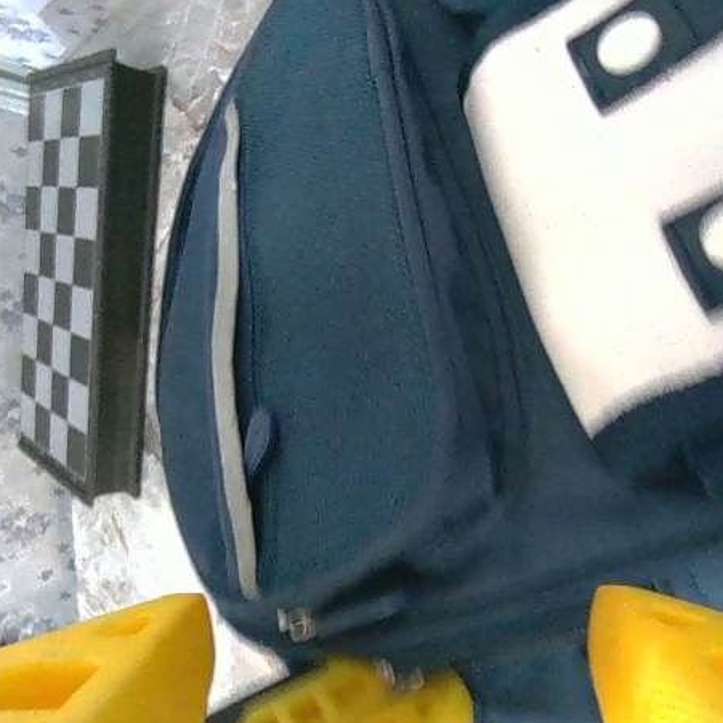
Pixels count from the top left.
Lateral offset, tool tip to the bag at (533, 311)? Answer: Right 1.3in.
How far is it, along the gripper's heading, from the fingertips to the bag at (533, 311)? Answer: About 3.0in.
